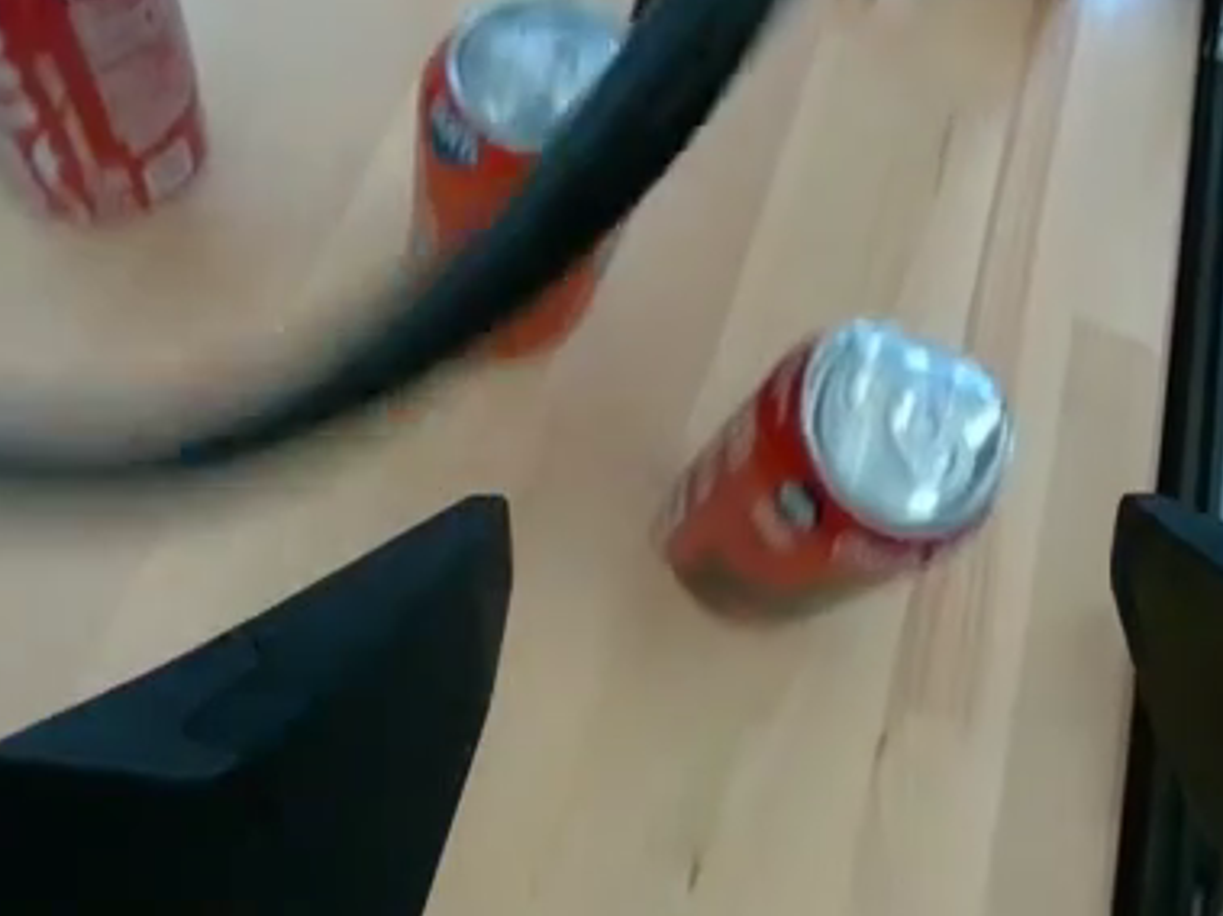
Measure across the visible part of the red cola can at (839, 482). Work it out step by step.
True size ≈ 5.9 cm
Edge pixels: (747, 404), (929, 559)
Apparent size = √((929 − 747)² + (559 − 404)²) = 239 px
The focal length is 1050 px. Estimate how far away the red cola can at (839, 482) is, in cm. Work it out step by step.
Distance = focal length × true size ÷ apparent size = 1050 × 5.9 ÷ 239 = 25.9 cm
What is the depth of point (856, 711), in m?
0.356
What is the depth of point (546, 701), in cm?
32.9
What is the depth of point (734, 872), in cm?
32.6
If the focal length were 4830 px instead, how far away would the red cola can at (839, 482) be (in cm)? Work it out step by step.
Distance = focal length × true size ÷ apparent size = 4830 × 5.9 ÷ 239 = 119.2 cm
